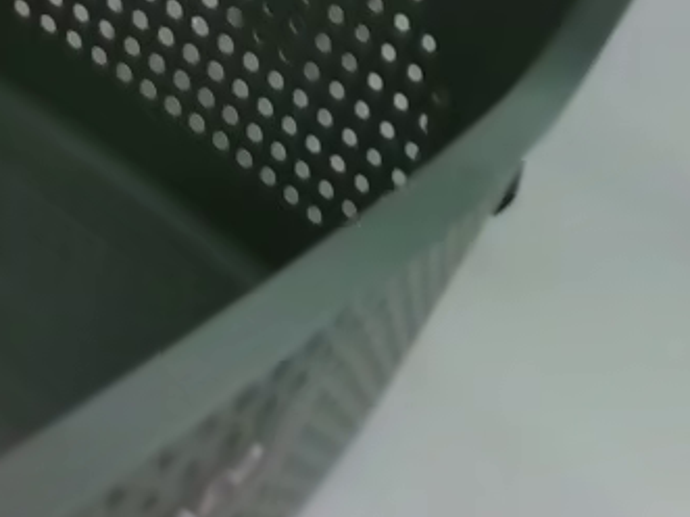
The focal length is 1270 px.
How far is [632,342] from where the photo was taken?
469 millimetres

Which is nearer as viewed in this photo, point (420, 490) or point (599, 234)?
point (420, 490)

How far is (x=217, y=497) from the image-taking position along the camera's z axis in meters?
0.220

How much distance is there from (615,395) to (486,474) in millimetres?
75

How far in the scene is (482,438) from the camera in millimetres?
403

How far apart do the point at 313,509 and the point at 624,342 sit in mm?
162

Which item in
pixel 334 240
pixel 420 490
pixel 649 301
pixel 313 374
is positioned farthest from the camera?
pixel 649 301

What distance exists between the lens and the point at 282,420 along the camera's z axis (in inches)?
8.92

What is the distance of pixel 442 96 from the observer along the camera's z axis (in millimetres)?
356

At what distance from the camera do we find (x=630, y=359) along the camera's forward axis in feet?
1.512

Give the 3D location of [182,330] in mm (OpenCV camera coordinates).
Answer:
(-49, 22, 390)

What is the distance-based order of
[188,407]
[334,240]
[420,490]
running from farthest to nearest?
[420,490] > [334,240] > [188,407]

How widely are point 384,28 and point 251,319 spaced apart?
204 millimetres

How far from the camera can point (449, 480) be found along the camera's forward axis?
1.260 feet

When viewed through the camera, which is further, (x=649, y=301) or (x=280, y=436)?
(x=649, y=301)

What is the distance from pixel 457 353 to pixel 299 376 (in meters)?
0.218

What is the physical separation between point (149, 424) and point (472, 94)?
0.215 m

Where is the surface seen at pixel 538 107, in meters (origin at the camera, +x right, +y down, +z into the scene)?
(0.037, -0.029, 0.241)

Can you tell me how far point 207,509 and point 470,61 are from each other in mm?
170

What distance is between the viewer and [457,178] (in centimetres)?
21.5

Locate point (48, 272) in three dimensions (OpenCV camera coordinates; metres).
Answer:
(-0.089, 0.004, 0.389)

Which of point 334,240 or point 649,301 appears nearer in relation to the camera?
point 334,240

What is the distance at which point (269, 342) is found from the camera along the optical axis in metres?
0.170
